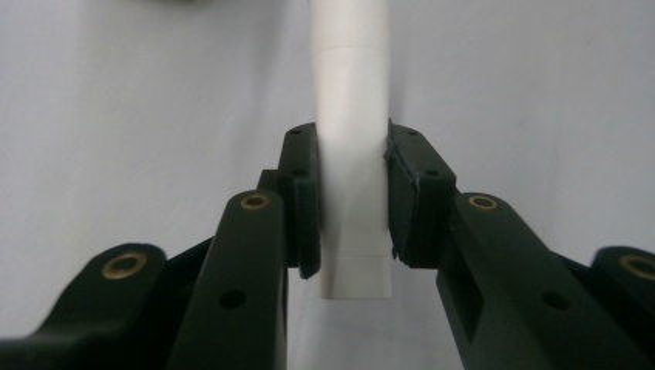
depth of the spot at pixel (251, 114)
14.9 centimeters.

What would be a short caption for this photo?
Gripper holding a long white object

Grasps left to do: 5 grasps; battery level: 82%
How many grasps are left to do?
There are 5 grasps left to do.

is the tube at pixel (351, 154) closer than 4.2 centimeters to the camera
No.

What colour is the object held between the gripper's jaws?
White

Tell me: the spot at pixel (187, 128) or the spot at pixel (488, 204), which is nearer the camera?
The spot at pixel (488, 204).

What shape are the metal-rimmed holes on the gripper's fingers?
Round

